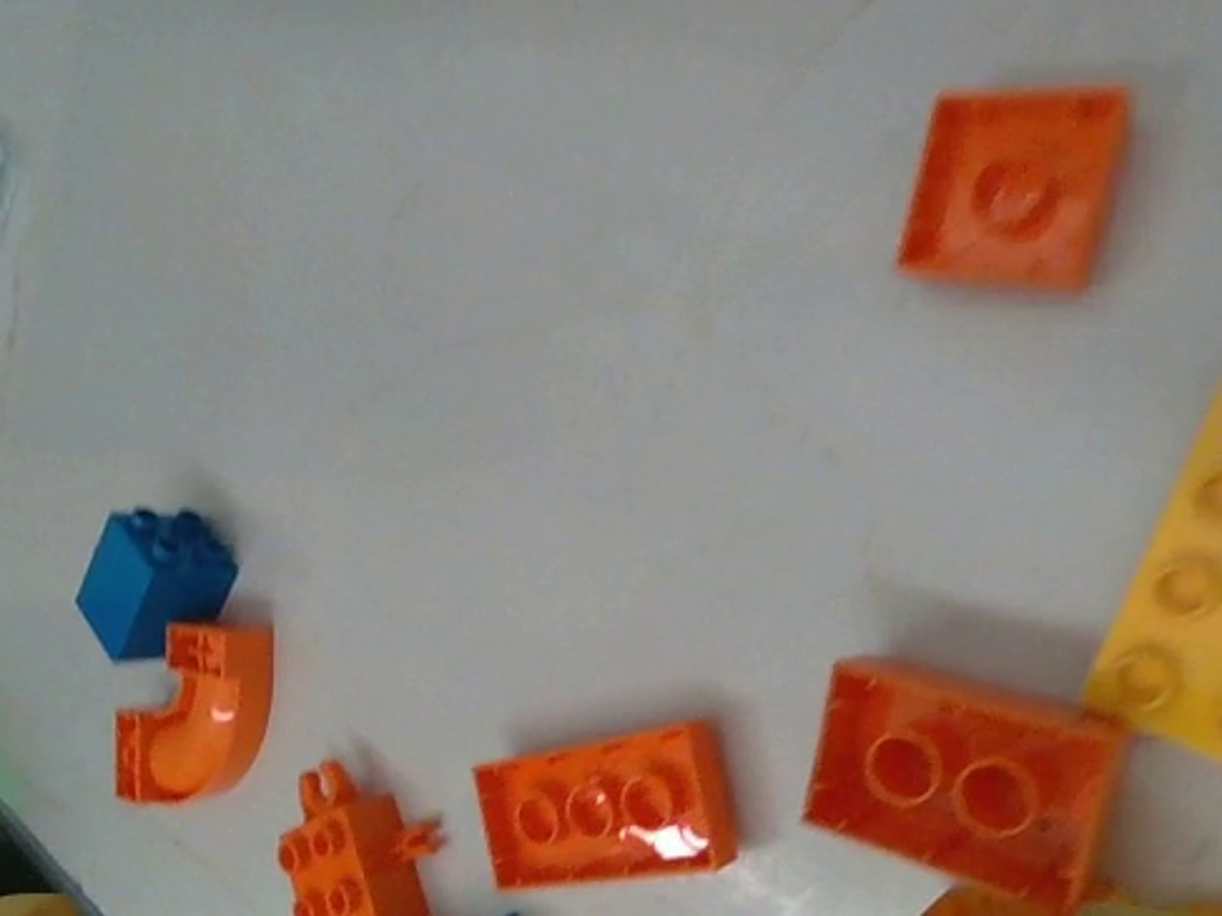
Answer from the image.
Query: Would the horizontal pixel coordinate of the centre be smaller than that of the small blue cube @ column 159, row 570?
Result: no
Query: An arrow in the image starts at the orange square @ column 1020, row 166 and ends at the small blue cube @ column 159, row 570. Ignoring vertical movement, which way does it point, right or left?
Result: left
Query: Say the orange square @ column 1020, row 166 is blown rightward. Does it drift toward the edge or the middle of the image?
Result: the edge
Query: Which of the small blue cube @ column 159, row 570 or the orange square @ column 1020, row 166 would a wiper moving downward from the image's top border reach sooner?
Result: the orange square
